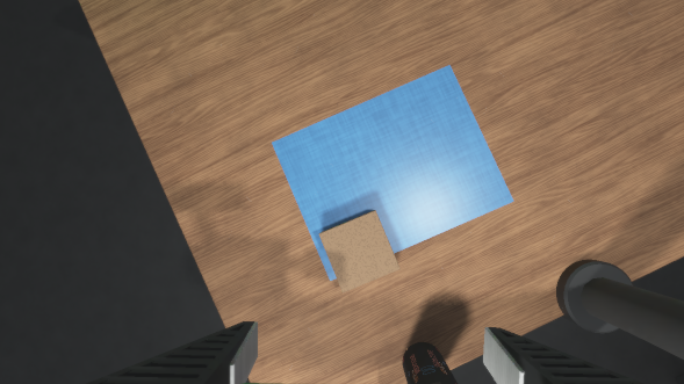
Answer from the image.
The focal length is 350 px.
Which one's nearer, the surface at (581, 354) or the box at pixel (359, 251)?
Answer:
the box at pixel (359, 251)
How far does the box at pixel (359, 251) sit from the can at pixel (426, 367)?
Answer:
Approximately 14.8 cm.
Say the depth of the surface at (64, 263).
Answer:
The depth is 115.0 cm.
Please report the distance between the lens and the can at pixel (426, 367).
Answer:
The camera is 39.1 cm from the can at pixel (426, 367).
